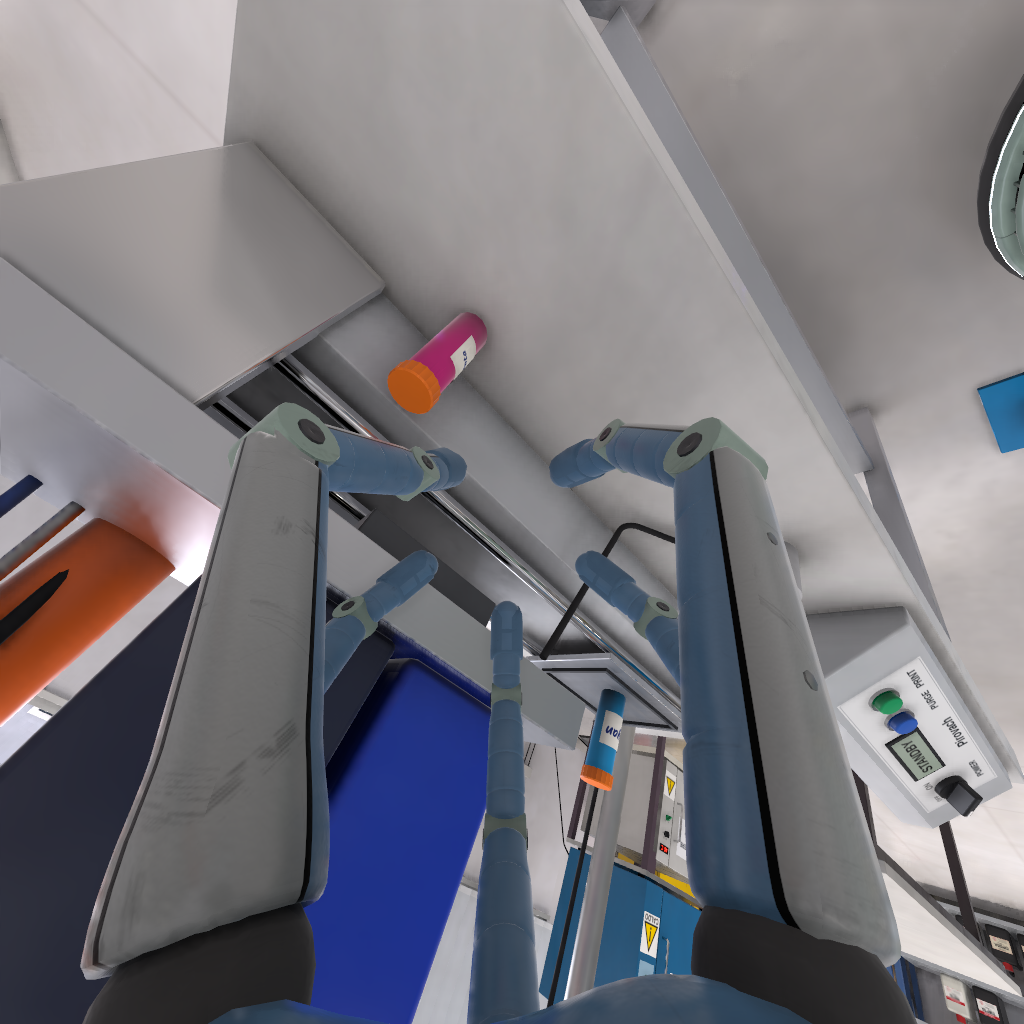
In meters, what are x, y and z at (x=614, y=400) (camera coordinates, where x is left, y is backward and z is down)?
(-0.083, -0.315, -0.090)

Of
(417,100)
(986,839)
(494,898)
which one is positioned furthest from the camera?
(986,839)

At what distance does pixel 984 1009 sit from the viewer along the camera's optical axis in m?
2.904

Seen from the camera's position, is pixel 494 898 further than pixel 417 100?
No

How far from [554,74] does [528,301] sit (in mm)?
111

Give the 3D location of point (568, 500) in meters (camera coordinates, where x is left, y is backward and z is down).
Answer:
(-0.057, -0.396, -0.012)

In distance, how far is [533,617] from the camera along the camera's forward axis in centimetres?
47.1

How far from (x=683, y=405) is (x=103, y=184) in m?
0.372

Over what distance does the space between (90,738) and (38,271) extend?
0.210 meters

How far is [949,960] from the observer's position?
1327 millimetres

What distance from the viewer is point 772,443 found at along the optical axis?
293 millimetres

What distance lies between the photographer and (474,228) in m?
0.263

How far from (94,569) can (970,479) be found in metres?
1.640

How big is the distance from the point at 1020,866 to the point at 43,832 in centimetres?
466.1

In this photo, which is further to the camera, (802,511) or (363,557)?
(802,511)

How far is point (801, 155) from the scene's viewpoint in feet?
2.340

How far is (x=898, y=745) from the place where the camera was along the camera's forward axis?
1.331ft

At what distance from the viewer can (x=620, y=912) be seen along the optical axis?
221.2 centimetres

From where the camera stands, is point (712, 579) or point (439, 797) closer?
point (712, 579)

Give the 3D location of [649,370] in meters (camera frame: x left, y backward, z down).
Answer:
(-0.101, -0.288, -0.104)

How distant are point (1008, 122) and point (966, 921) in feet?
7.284

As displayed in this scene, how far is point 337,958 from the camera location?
184 mm

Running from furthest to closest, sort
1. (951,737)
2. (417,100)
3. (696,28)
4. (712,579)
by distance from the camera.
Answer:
1. (696,28)
2. (951,737)
3. (417,100)
4. (712,579)
